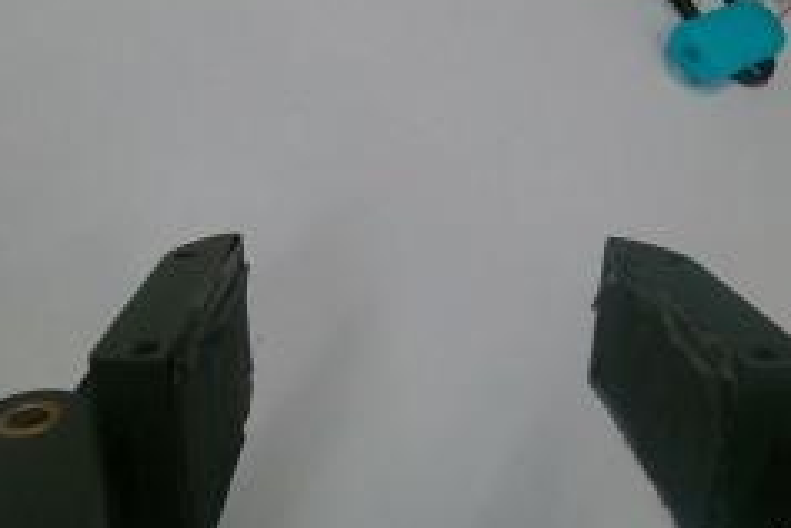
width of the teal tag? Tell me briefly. Something like 0.021 m.
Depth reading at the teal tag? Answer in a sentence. The teal tag sits about 0.221 m away.
